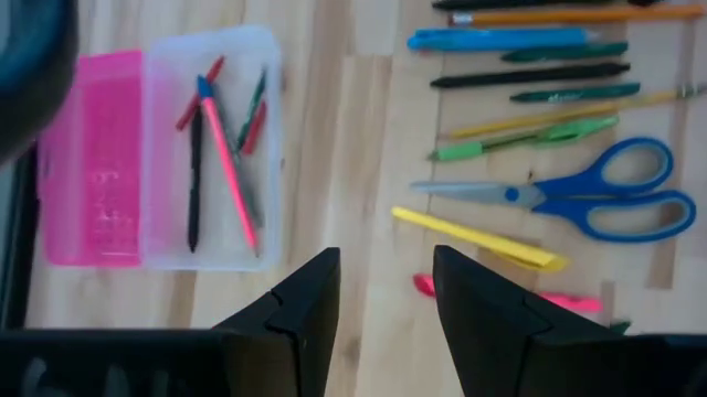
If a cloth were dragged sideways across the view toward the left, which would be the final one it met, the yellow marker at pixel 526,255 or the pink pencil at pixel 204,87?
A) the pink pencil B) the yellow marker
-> A
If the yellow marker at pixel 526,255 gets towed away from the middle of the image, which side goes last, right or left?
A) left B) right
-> A
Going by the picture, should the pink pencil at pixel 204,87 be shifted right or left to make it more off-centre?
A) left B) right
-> A
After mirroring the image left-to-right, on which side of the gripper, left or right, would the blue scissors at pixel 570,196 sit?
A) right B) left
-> B
